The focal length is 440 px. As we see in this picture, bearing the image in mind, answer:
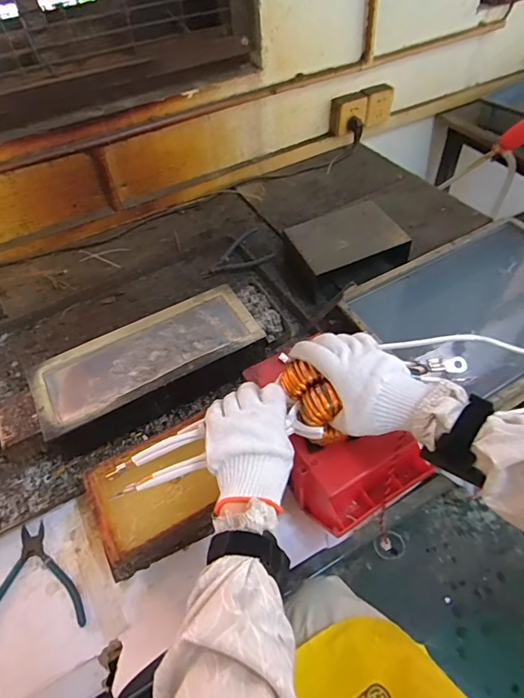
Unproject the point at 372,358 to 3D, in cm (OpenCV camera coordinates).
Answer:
(11.8, 1.0, 46.7)

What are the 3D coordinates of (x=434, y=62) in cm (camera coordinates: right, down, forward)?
(50.9, -84.5, 126.7)

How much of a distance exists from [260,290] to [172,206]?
496mm

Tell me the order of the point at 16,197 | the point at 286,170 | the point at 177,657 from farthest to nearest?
1. the point at 286,170
2. the point at 16,197
3. the point at 177,657

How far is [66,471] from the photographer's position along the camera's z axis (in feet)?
2.167

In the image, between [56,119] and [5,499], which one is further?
[56,119]

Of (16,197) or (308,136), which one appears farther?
(308,136)

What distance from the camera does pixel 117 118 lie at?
0.934 m

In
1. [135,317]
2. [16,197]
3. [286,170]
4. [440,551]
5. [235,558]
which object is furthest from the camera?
[440,551]

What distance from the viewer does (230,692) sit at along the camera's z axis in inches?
11.70

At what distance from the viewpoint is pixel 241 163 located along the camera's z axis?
3.721ft

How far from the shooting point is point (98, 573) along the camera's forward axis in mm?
577

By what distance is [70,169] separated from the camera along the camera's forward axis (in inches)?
37.13

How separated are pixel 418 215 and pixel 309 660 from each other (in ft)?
2.815

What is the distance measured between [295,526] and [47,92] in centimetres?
89.1

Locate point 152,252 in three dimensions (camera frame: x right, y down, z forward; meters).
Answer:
(-0.246, -0.219, 0.996)

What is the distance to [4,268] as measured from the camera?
97.7 centimetres

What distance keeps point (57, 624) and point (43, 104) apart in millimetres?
876

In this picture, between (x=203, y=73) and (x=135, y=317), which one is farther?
(x=203, y=73)

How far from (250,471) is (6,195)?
0.854m

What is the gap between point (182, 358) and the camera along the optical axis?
2.208 feet

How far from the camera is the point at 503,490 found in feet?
1.240

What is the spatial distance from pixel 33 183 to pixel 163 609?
85.7cm
